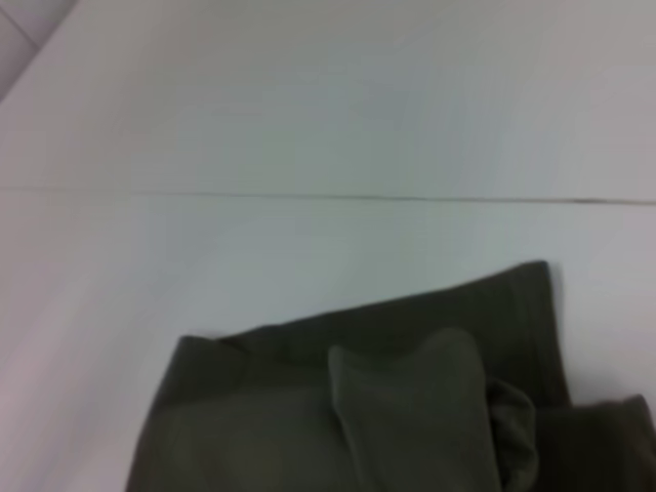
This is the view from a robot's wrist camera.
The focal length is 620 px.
point (x=15, y=450) depth from viewpoint:
0.41m.
distance from camera to point (x=314, y=308):
0.38m.
point (x=257, y=21) or point (x=487, y=88) in front:
Point (x=487, y=88).
range delta point (x=232, y=60) minus point (x=155, y=215):
0.09m.
point (x=276, y=64) camera range:
0.55m.
